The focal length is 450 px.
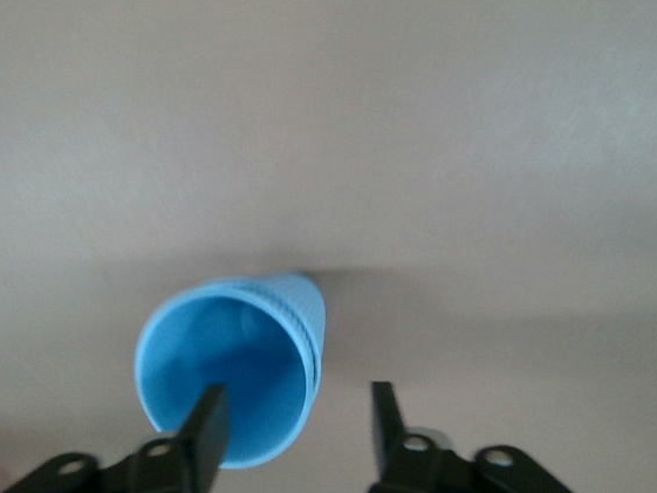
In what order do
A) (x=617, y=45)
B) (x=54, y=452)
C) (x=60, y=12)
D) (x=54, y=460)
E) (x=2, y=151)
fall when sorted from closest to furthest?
(x=54, y=460) → (x=617, y=45) → (x=60, y=12) → (x=2, y=151) → (x=54, y=452)

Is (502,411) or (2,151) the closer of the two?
(502,411)

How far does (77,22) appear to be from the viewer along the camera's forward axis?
0.332 metres

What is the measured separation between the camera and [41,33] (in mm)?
338

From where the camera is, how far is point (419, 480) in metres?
0.098

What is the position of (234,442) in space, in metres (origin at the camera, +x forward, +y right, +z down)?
(0.213, -0.044, 0.092)

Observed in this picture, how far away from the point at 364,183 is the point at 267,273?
9.6cm

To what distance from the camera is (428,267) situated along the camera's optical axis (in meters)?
0.314

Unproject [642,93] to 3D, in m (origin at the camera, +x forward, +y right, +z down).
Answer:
(0.280, 0.197, -0.096)

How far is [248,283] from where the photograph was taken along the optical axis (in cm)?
25.3

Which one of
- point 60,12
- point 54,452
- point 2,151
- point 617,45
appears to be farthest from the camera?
point 54,452

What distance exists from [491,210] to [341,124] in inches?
4.60

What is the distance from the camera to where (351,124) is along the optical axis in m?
0.310

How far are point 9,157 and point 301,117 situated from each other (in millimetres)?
238

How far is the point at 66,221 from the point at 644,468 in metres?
0.456

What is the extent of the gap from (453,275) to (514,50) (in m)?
0.152

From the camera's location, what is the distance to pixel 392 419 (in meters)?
0.130

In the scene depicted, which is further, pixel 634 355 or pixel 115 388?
pixel 115 388

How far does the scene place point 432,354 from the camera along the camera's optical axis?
0.321 m

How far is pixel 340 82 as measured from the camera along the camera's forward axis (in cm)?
30.8

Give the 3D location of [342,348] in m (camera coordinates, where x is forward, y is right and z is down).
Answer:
(0.331, 0.010, 0.074)

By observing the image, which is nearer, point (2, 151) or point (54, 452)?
point (2, 151)

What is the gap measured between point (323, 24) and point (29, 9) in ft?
0.744
